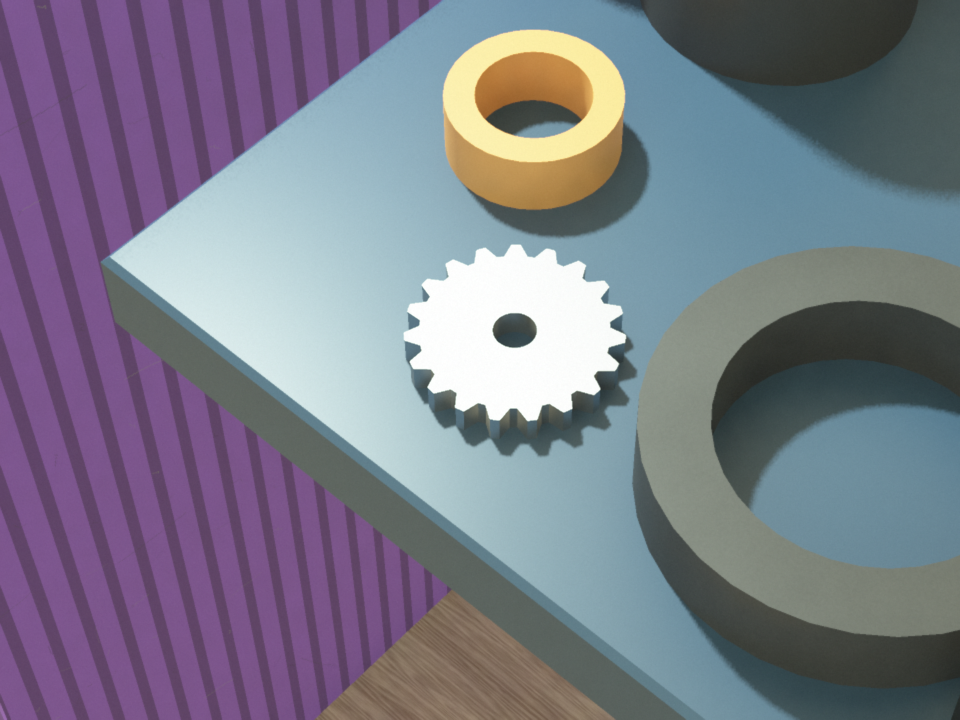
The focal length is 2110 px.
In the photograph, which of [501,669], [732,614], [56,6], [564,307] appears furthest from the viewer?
[501,669]

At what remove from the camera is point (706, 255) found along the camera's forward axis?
55.6cm

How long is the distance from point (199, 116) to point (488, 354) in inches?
13.96

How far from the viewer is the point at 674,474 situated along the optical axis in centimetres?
48.6

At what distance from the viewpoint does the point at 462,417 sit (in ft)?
1.704

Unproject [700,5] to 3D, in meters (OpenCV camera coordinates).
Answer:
(0.061, -0.097, 0.580)

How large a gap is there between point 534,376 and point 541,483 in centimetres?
2.8

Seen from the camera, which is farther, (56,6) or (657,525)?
(56,6)

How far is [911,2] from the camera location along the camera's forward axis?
1.946 feet

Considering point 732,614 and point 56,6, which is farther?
point 56,6

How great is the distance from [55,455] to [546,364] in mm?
431

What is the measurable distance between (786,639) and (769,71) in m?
0.184

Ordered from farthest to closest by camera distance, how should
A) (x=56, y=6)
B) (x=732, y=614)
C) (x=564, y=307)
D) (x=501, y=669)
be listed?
(x=501, y=669) > (x=56, y=6) > (x=564, y=307) > (x=732, y=614)

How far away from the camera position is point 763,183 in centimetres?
57.1

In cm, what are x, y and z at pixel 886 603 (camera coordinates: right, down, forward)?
(9.0, 5.4, 46.5)

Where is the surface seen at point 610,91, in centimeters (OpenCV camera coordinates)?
(3.5, -7.2, 56.6)

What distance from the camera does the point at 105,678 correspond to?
1052 millimetres

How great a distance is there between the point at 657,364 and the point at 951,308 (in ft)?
0.243

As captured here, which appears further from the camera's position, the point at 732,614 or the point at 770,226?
the point at 770,226

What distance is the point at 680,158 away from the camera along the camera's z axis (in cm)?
57.7

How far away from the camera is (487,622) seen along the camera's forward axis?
1.324 metres

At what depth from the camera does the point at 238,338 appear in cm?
54.2

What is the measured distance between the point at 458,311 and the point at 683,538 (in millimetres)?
94
